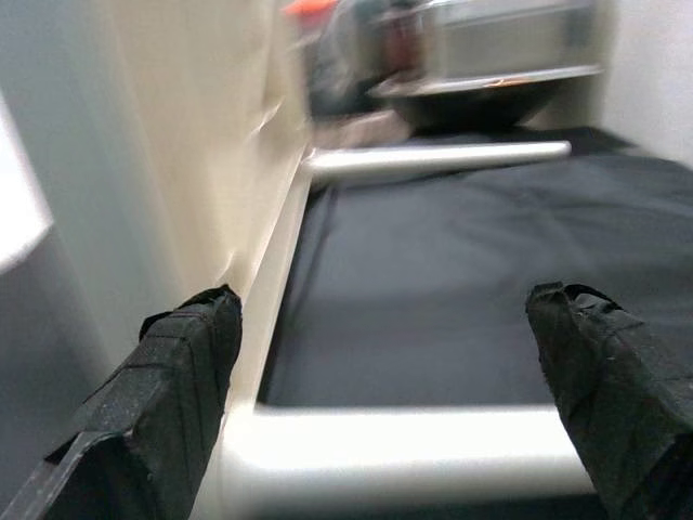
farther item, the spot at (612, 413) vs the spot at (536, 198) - The spot at (536, 198).
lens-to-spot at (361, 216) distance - 494 mm.
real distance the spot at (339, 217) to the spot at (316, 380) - 259 mm.
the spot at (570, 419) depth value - 87 mm.
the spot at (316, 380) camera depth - 270 mm.
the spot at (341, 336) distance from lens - 307 mm.
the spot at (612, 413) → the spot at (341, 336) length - 241 mm.
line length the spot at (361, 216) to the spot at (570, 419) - 416 mm.
